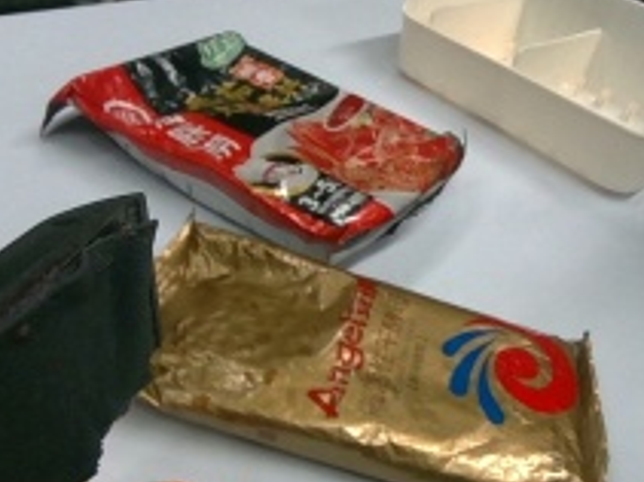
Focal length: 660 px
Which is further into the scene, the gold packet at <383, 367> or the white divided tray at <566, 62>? The white divided tray
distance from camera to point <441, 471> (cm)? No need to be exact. 23 centimetres
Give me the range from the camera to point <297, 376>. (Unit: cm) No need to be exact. 25 centimetres
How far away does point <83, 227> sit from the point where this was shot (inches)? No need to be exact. 3 inches
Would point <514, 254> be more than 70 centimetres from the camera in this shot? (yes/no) No
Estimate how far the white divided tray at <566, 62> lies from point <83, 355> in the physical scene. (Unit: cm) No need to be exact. 48 centimetres
